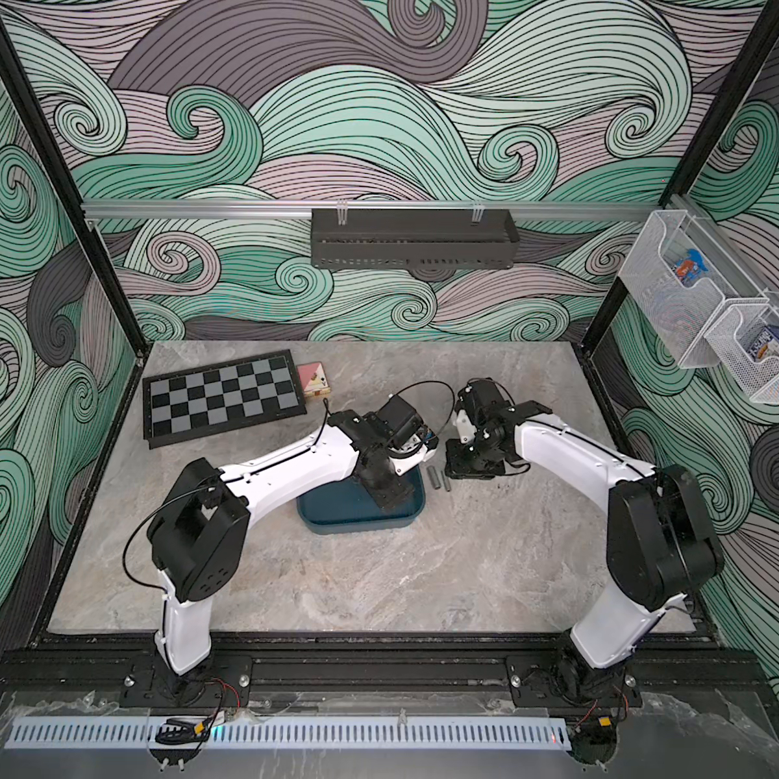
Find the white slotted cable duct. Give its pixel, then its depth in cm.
(411, 731), 70.8 cm
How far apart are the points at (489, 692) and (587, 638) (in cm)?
20.7
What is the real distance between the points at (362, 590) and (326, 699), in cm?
17.5
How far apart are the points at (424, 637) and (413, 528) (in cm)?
18.9
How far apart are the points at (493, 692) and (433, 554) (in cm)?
23.0
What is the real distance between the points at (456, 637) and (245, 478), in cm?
54.8
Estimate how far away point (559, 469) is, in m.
0.596
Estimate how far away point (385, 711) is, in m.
0.724
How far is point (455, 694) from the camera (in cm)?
73.7
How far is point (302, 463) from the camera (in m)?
0.553
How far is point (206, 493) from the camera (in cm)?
52.7
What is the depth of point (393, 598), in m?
0.838
